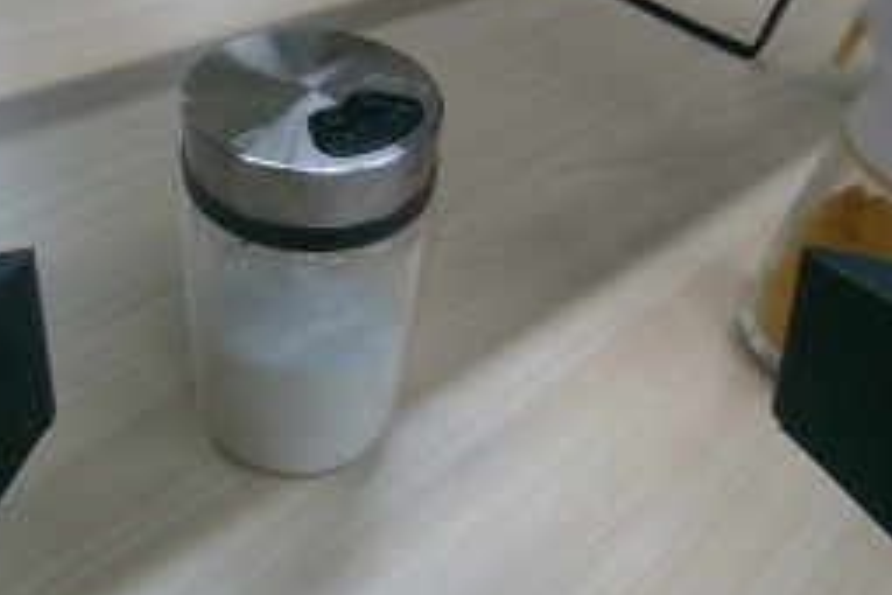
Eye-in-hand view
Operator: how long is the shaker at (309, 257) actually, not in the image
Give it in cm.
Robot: Approximately 13.6 centimeters.
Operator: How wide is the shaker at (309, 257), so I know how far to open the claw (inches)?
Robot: Approximately 2.5 inches.
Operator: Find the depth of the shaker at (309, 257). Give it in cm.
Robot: Approximately 18.5 centimeters.
